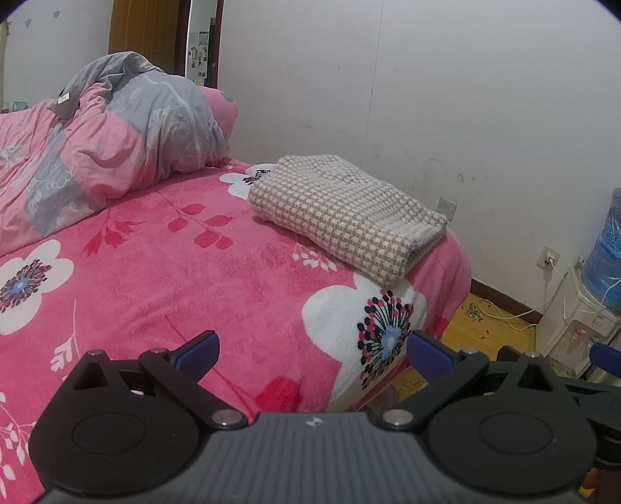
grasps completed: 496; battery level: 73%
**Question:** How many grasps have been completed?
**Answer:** 496 grasps have been completed.

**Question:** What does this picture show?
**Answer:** A black gripper with blue-tipped parts is in front of a bed with a pink floral cover, a checked pillow and a heaped quilt, in a room with pale walls.

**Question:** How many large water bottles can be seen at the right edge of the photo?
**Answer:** There is one large water bottle.

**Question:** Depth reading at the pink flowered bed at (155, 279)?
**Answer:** Approximately 0.355 m

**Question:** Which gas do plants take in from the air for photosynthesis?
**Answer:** Plants take in carbon dioxide.

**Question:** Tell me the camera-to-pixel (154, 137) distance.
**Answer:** Approximately 0.548 m

